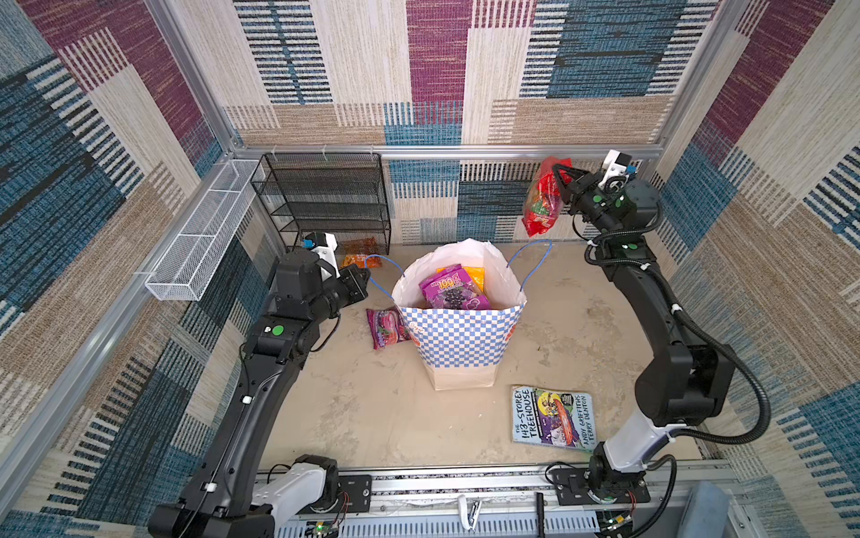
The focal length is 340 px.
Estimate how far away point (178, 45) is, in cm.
74.4
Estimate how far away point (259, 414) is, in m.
0.423
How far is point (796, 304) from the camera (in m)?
0.628
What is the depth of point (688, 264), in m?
0.901
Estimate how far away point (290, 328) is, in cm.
47.7
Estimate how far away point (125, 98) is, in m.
0.633
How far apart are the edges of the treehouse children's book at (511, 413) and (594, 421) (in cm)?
19.7
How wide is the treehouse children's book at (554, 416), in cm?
13.3
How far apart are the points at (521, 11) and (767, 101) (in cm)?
52.8
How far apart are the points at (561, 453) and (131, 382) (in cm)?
90.8
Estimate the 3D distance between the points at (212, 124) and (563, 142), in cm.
95.3
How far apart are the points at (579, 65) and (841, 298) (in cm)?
68.7
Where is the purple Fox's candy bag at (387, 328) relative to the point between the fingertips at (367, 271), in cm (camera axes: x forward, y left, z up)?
26.6, -0.7, -15.9
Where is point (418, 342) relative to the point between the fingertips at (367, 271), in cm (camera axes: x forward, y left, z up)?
7.3, -10.5, -16.2
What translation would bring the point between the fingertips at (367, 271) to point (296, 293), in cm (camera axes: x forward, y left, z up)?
-21.6, 6.1, -3.8
